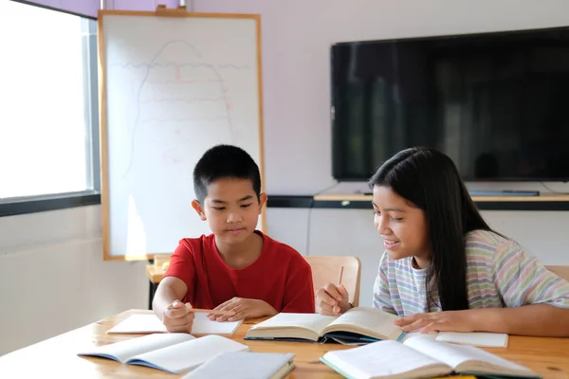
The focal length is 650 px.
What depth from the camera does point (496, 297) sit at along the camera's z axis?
4.83 ft

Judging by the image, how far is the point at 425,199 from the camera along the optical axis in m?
1.49

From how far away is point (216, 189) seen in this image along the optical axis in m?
1.74

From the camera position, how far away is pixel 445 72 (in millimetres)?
3270

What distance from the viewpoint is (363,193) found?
351cm

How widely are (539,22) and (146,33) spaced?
190 cm

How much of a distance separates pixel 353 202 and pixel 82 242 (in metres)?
1.39

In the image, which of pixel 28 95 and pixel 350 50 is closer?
pixel 28 95

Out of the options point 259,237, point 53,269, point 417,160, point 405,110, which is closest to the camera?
point 417,160

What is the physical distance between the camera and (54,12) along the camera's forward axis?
9.81 ft

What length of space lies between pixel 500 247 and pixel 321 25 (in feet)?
7.85

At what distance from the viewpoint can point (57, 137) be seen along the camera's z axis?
10.0ft

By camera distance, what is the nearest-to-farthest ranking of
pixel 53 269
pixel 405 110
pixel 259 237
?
pixel 259 237 → pixel 53 269 → pixel 405 110

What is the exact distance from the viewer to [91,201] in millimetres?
3158

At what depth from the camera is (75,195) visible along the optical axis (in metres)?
3.07

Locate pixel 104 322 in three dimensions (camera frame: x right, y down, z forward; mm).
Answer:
(-417, 309, 1512)

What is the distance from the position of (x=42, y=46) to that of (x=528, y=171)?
7.72 feet

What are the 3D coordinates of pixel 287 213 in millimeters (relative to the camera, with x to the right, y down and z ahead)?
(19, 139, 3738)

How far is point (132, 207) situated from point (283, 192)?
1.12m

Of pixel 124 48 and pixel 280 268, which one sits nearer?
pixel 280 268

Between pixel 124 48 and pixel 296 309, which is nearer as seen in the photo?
pixel 296 309

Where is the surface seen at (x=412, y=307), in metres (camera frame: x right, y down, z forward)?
(0.32, 0.30, 1.64)

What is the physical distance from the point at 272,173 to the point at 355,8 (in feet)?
3.38
